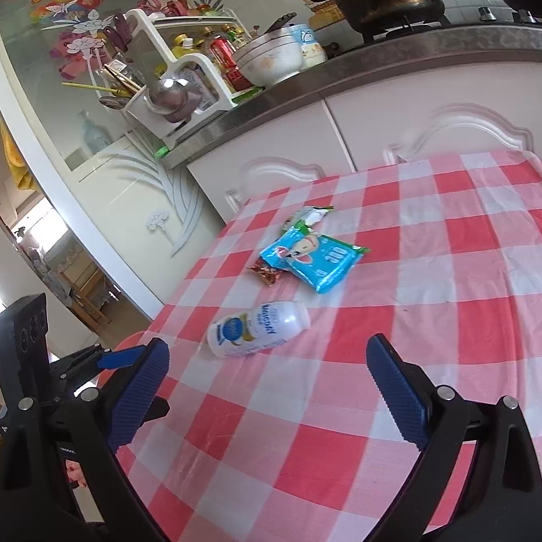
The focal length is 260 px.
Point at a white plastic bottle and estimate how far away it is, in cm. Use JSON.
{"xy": [258, 329], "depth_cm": 22.1}
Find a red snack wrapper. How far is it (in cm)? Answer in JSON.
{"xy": [269, 273], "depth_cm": 32.0}
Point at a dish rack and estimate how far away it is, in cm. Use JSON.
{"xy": [220, 87], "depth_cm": 40.9}
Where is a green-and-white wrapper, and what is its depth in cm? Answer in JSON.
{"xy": [309, 215], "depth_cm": 34.7}
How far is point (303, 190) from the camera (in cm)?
48.0
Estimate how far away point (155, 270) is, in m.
0.652
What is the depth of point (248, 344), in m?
0.226
